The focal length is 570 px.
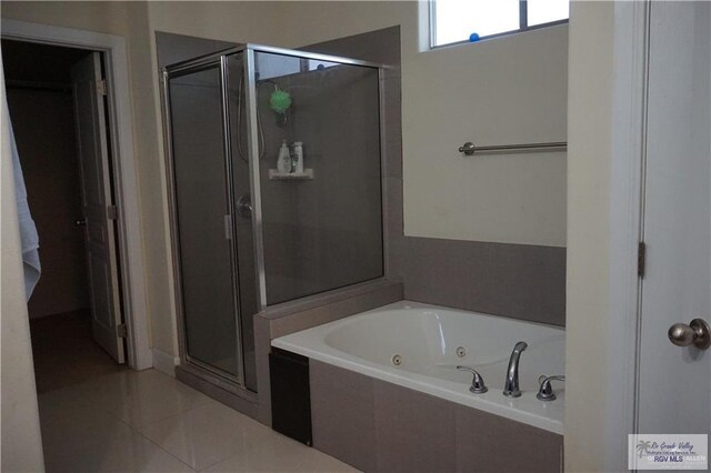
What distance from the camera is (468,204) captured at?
2992 millimetres

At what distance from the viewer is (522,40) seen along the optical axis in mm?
2686

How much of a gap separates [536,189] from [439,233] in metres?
0.61

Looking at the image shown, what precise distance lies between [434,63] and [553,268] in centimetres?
123

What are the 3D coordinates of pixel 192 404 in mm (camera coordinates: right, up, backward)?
(-880, -910, -3082)

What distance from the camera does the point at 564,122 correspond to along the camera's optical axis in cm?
258

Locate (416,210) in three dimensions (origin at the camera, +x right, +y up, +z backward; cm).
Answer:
(34, 15, -324)

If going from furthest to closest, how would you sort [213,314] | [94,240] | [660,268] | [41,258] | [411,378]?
[41,258] > [94,240] > [213,314] > [411,378] > [660,268]

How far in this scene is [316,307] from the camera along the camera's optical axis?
2902 mm

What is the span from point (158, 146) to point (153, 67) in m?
0.45

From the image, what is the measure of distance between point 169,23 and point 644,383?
3.09m

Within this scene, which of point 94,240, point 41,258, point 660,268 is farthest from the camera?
point 41,258

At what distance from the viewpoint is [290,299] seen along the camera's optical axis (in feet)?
9.78

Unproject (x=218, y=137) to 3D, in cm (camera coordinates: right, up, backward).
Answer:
(-74, 54, -307)

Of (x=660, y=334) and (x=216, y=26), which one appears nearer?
(x=660, y=334)

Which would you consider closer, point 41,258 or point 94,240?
point 94,240

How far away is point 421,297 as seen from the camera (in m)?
3.26

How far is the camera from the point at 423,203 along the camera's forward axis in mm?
3193

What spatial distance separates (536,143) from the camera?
8.79 feet

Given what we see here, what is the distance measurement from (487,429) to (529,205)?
1234 mm

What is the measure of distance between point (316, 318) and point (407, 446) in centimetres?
92

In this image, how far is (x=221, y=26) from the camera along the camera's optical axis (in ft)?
11.8

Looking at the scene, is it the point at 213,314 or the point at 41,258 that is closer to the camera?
the point at 213,314
